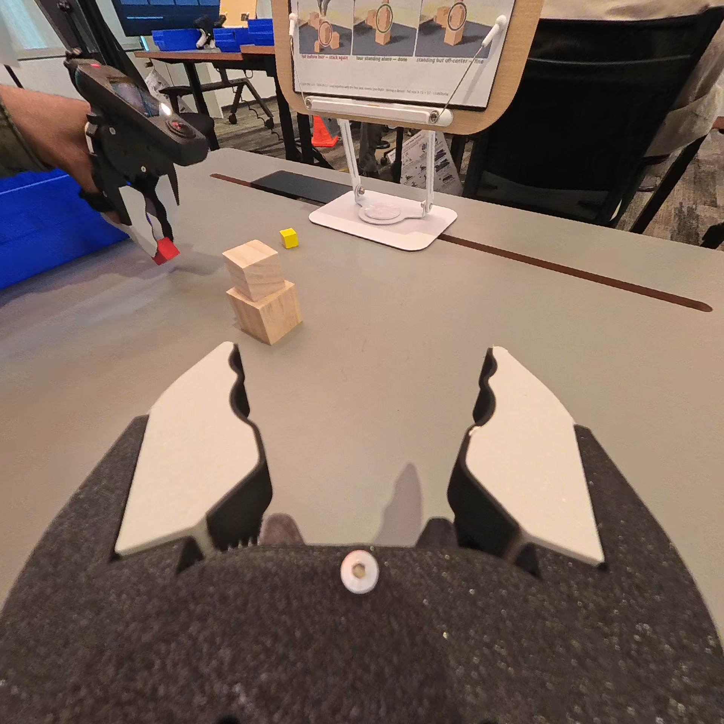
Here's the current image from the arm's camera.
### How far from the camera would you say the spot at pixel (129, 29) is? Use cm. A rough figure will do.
The depth is 289 cm.

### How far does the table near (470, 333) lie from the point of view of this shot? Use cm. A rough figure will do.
Somewhere near 34 cm.

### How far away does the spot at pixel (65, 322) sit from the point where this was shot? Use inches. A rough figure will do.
About 14 in from the camera.

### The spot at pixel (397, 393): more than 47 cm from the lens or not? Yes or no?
No

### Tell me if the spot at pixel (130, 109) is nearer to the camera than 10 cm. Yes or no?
No

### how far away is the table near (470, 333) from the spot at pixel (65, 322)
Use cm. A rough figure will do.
Approximately 48 cm.

